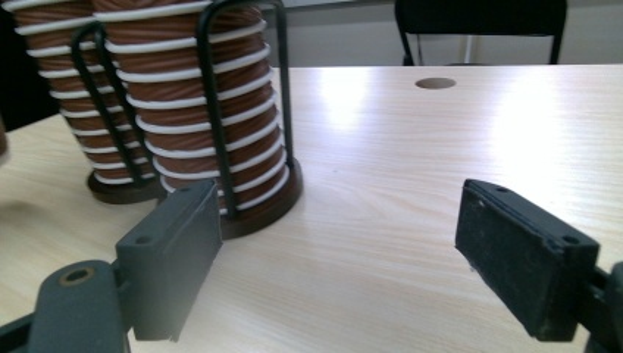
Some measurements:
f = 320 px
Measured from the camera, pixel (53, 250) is 8.5 in away.
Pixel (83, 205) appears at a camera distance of 10.3 in.
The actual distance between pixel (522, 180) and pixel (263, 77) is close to 7.4 in.
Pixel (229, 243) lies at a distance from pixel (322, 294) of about 2.8 in.
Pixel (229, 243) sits 7.9 in from the camera.
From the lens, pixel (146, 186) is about 10.0 in away.
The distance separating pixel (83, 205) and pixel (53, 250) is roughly 2.1 in.
